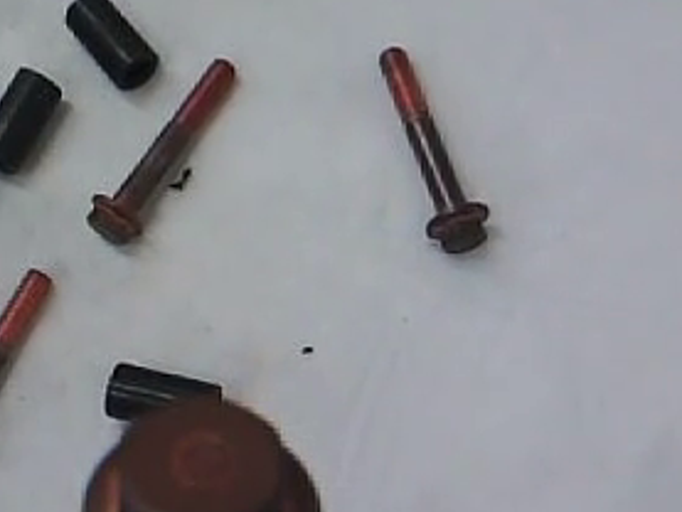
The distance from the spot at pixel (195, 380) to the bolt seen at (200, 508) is 30.5 centimetres.
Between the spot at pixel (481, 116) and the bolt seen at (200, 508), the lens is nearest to the bolt seen at (200, 508).
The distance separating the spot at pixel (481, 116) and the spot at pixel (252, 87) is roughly 8.0 centimetres.
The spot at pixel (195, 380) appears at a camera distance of 38.7 centimetres.
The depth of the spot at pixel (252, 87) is 42.9 centimetres.
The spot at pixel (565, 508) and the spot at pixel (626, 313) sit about 6.5 centimetres from each other.
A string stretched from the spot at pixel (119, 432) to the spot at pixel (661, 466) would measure 16.9 centimetres.
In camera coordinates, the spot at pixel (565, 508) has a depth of 38.1 centimetres.
